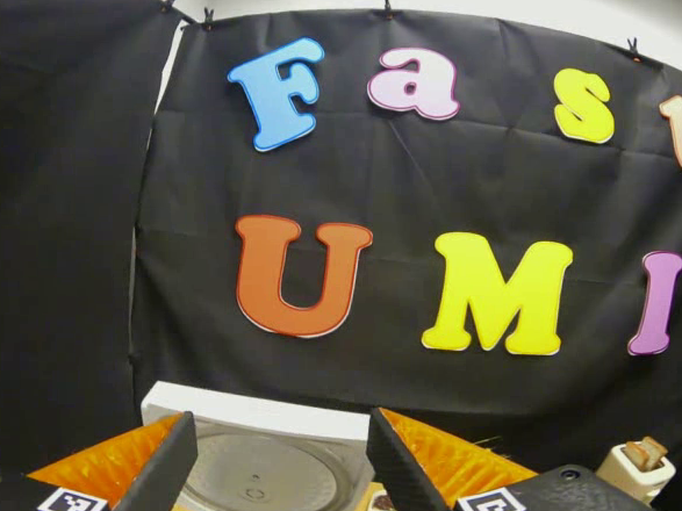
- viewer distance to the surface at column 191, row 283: 80.6 centimetres
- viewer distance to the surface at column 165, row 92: 84.0 centimetres
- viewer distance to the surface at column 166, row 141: 83.1 centimetres
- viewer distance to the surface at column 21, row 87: 47.1 centimetres
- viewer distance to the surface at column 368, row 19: 81.2 centimetres
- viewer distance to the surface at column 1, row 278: 51.1 centimetres
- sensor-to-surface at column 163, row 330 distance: 82.2 centimetres
